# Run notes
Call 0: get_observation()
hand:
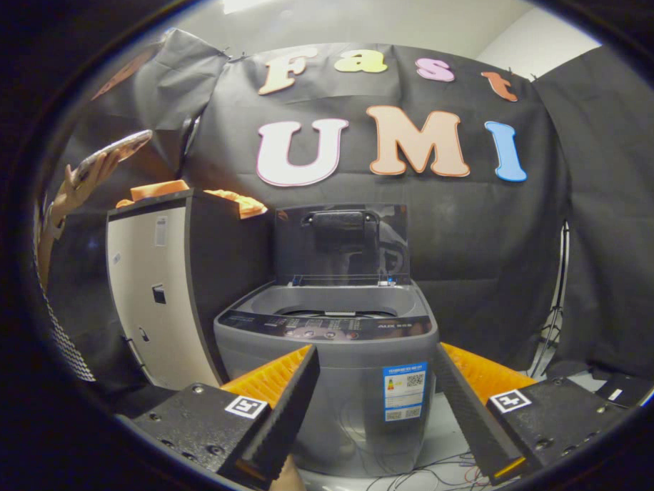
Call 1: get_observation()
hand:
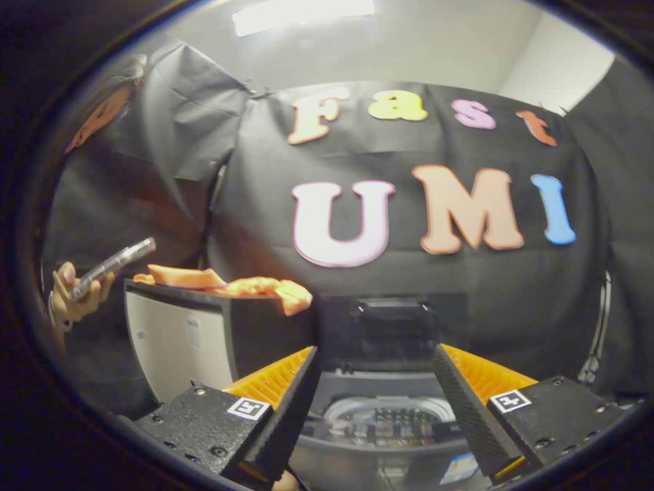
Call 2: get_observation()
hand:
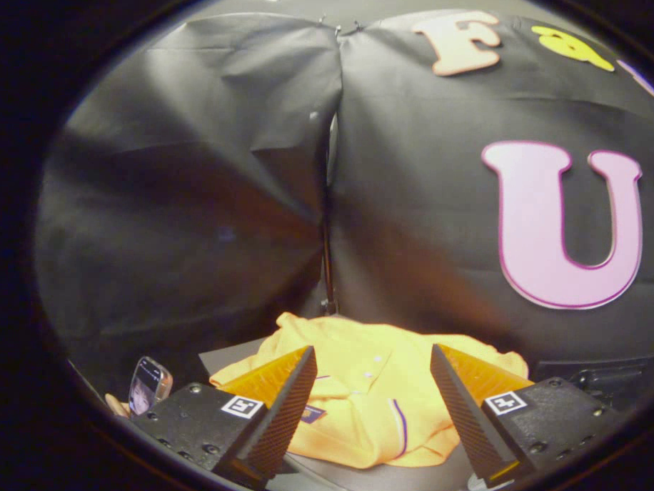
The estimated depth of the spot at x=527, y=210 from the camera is 24 cm.
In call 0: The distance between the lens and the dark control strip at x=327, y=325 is 31 cm.
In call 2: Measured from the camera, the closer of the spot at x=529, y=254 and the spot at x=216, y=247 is the spot at x=529, y=254.
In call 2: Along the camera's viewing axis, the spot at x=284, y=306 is 50 cm out.
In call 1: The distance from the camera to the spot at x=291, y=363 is 12 cm.
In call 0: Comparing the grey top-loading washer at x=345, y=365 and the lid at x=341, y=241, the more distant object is the lid.
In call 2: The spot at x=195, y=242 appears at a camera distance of 38 cm.
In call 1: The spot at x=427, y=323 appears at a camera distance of 45 cm.
